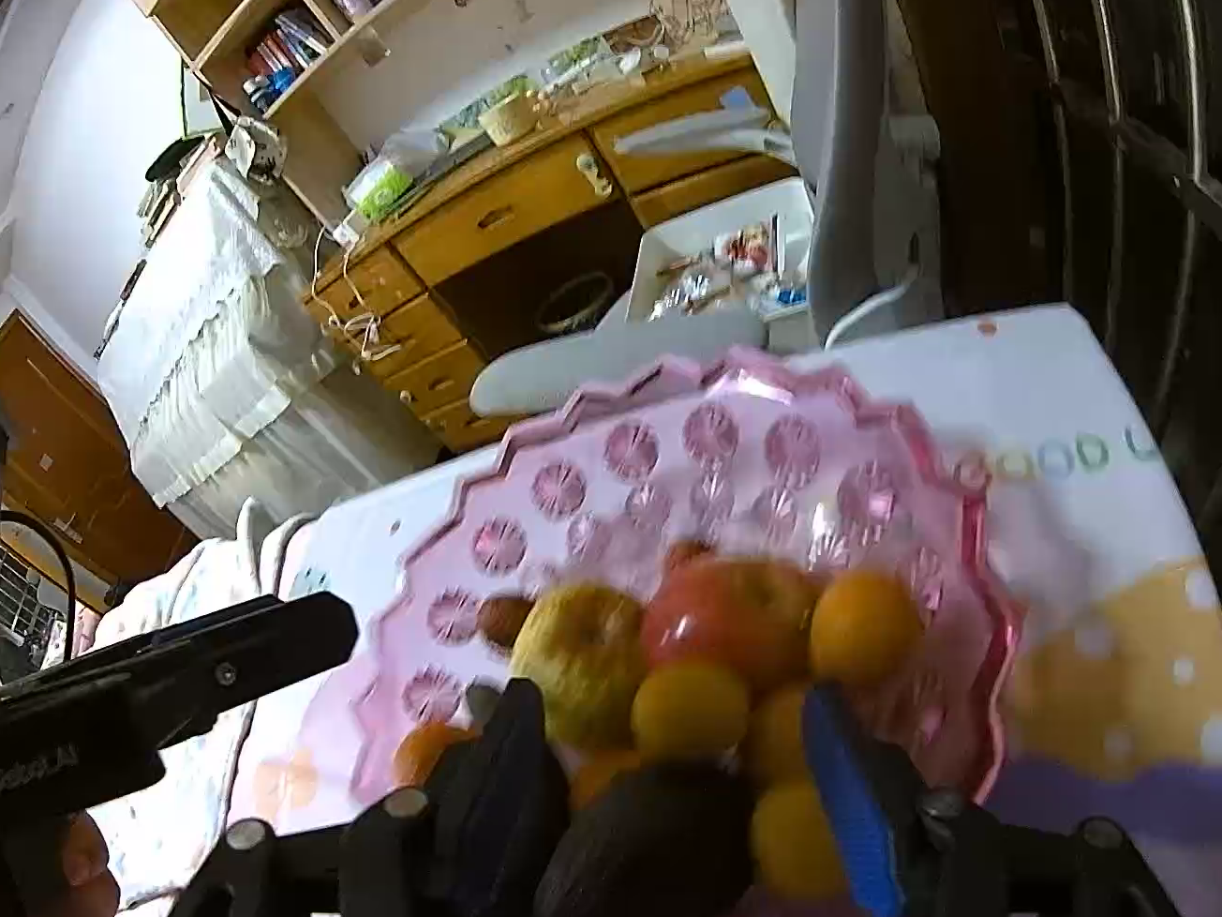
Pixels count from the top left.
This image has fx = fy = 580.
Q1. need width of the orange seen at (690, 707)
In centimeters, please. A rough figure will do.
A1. Just about 3 centimeters.

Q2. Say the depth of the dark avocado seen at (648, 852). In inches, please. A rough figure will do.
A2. 6 inches from the camera.

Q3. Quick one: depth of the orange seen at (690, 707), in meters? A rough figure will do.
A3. 0.16 meters from the camera.

